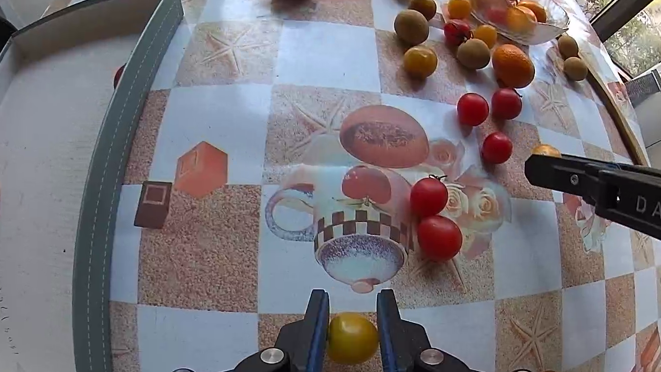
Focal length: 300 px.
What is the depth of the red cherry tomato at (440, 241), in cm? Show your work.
Actual size ≈ 2.3 cm
Edges: (440, 216), (440, 261)
Size in pixels = 261 − 216 = 45 px
Depth = focal length × actual size / size in pixels = 300 × 2.3 / 45 = 15.3 cm
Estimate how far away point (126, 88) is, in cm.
11.6
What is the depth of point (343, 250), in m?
0.151
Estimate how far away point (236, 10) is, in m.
0.173
